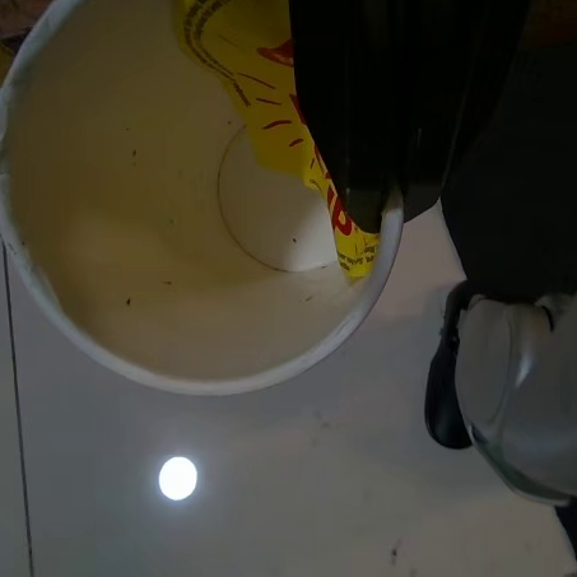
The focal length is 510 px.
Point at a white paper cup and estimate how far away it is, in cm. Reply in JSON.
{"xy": [149, 130], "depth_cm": 13.3}
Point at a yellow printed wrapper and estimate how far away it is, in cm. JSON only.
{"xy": [233, 9], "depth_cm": 8.5}
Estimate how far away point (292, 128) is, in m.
0.12
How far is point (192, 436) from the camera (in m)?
0.60
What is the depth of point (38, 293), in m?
0.10
